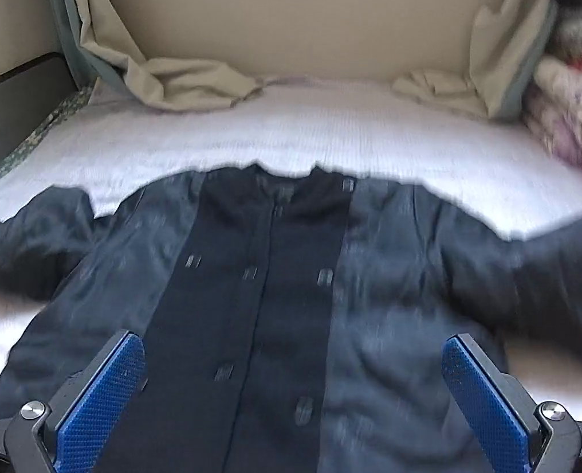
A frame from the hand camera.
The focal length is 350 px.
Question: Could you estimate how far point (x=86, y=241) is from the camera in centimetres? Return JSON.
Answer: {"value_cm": 36.5}

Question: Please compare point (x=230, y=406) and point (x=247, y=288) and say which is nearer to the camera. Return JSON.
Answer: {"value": "point (x=230, y=406)"}

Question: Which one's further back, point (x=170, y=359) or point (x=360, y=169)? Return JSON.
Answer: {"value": "point (x=360, y=169)"}

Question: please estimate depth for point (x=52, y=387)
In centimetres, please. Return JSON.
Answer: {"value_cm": 24.3}

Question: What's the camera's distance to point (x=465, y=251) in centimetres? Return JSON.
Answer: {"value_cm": 31.0}

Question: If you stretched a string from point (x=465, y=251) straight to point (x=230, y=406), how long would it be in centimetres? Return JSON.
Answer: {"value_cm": 24.9}

